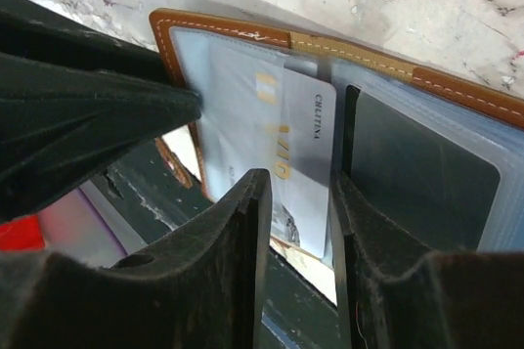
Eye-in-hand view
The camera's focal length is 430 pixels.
- If you read the image row by row starting at the top edge, which of the pale credit card located at column 307, row 111 or the wallet comes up first?
- the pale credit card
- If you stood facing the lens, would the wallet be on your right compared to the pale credit card located at column 307, row 111?
- no
- If you listed the objects in the order a Hebrew reader scans a line, which comes first, the pale credit card located at column 307, row 111 or the wallet?
- the wallet
- Starting a slow downward pan at the top of the picture, which would a viewer see before the other: the wallet or the pale credit card located at column 307, row 111?
- the pale credit card
